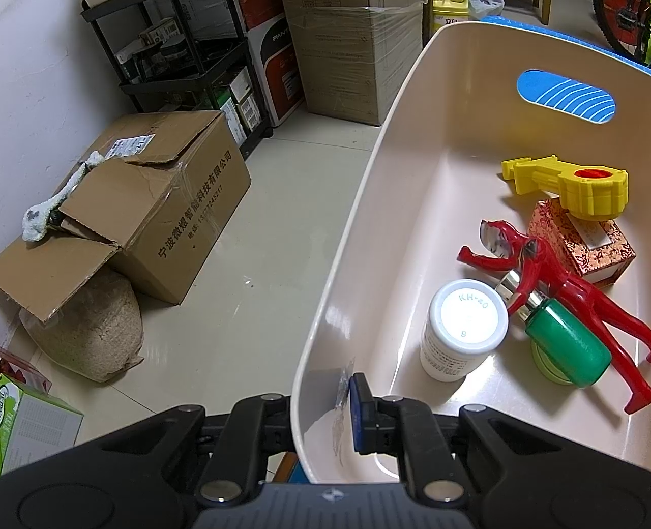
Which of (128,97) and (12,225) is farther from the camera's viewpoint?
(128,97)

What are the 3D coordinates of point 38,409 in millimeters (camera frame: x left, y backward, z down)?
(593, -573, 283)

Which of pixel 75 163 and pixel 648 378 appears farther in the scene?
pixel 75 163

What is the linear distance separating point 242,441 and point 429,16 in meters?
1.399

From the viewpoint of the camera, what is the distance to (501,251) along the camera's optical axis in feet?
0.751

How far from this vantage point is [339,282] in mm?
125

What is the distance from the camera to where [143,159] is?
0.741 metres

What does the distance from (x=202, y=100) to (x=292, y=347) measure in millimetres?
630

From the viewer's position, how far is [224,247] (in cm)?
88.8

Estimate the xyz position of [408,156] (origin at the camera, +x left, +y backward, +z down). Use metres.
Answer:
(-0.044, -0.195, -0.058)

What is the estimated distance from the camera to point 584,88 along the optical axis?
35.1cm

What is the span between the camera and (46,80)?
674mm

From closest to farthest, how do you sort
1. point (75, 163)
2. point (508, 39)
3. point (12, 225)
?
point (508, 39) < point (12, 225) < point (75, 163)

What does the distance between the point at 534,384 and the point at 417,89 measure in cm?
18.5

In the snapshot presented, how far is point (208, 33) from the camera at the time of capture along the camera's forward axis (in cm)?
85.2

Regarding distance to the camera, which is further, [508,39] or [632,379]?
[508,39]

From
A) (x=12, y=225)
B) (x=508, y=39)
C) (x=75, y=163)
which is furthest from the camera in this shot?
(x=75, y=163)

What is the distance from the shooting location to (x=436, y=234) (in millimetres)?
262

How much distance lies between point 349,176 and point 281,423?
90.2 cm

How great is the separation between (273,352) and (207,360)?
0.469 ft

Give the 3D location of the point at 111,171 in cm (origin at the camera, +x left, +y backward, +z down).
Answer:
(46.3, -71.4, -20.7)

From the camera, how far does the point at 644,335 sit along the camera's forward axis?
161mm

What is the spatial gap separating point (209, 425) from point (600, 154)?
326mm
